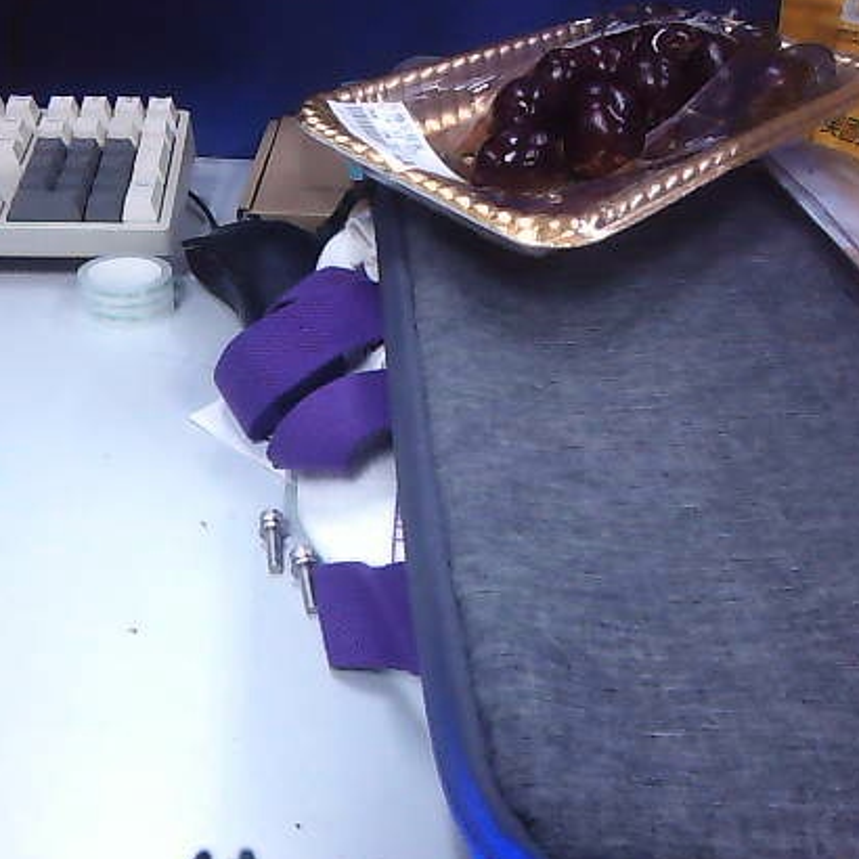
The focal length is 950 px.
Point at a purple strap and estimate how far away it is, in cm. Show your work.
Pixel: (292, 350)
Opposite edges: (230, 405), (372, 283)
Span in pixels = sqrt((372 - 230)**2 + (405 - 283)**2) = 187 px
Real span ~ 7.3 cm
Depth = focal length * real span / span in pixels = 950 * 7.3 / 187 = 37.1 cm
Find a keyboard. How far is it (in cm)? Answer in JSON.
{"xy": [74, 177], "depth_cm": 50.8}
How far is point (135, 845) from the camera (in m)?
0.239
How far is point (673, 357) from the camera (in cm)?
29.9
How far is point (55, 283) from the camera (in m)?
0.499
